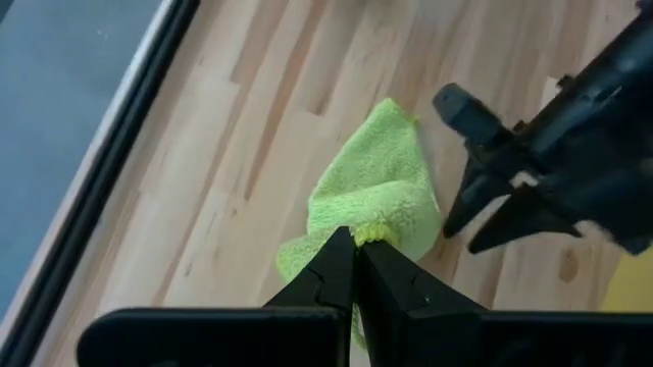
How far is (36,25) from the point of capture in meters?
1.349

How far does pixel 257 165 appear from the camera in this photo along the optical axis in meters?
0.343

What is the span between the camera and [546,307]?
32.0 cm

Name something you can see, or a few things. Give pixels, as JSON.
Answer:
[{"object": "fuzzy lime towel", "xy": [378, 184]}]

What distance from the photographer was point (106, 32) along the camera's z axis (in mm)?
1351

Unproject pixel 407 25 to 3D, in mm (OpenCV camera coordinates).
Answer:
(89, -182, 371)

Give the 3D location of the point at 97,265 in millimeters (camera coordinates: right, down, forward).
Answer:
(-230, 78, 324)

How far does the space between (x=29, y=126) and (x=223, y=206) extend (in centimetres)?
144.8

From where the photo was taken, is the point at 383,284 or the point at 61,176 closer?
the point at 383,284

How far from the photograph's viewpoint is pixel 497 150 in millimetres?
234

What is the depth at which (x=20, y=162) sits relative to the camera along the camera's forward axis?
4.121ft

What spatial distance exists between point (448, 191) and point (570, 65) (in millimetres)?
204

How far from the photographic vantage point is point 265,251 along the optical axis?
32.8 cm

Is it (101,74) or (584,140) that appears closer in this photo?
(584,140)

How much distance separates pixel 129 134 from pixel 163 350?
1.213ft

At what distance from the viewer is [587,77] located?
0.193 meters

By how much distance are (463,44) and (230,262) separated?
344 mm

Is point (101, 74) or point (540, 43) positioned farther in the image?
point (101, 74)
